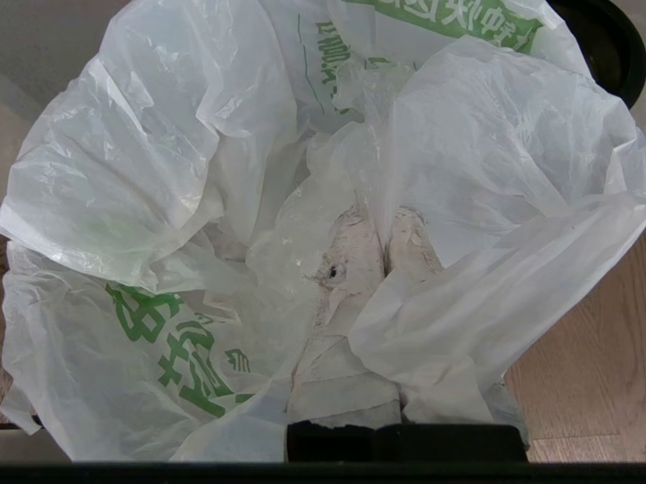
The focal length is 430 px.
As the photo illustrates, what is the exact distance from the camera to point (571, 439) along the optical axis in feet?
2.067

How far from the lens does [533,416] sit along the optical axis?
2.081ft

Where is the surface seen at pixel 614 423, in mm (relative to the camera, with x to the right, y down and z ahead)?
(443, 276, 633)

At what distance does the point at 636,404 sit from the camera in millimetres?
638

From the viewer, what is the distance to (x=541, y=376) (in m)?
0.650

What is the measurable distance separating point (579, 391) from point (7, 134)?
44.66 inches

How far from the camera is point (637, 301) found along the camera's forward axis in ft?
2.213

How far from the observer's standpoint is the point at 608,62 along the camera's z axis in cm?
49.5

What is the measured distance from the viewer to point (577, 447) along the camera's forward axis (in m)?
0.627

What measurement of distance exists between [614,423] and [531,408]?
13.1 centimetres

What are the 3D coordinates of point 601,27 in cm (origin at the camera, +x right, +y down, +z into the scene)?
(33.3, -25.7, 50.0)

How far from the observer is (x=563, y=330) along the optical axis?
66.6cm
